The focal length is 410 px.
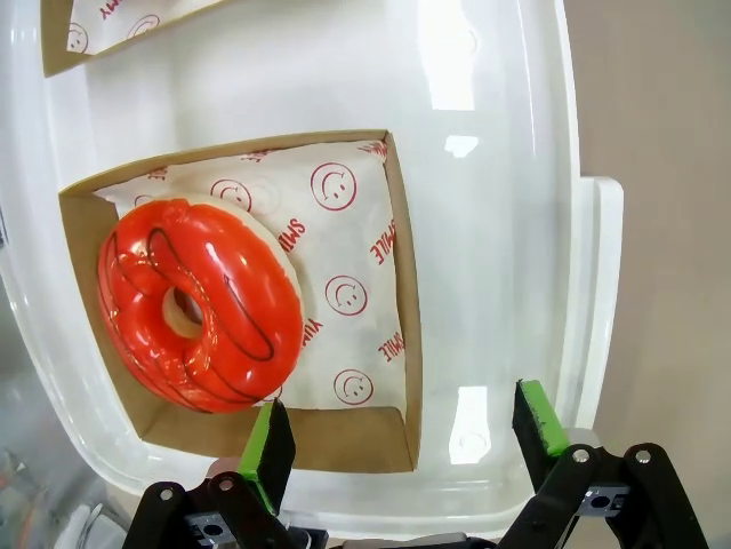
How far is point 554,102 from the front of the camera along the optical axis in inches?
4.78

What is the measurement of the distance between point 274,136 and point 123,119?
79mm

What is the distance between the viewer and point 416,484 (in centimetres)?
19.2

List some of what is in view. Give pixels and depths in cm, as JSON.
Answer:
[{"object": "red donut", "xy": [200, 302], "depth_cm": 14.0}]

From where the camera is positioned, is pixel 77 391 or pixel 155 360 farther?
pixel 77 391

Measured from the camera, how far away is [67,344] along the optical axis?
0.207m

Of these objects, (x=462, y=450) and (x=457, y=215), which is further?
(x=462, y=450)

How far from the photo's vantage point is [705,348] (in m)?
0.157

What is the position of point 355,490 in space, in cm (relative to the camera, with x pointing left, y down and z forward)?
(0.4, 10.9, 19.6)

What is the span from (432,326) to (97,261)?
0.149 metres

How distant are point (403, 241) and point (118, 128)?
138 mm

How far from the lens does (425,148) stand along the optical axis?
0.142m

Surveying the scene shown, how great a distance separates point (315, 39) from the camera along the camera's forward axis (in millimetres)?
133

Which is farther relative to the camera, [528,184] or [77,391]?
[77,391]

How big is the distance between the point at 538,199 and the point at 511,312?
0.047 m

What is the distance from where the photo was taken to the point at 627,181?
13.9cm

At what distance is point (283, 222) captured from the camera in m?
0.159

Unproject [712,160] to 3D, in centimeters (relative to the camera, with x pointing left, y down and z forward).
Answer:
(-15.1, -5.1, 12.7)
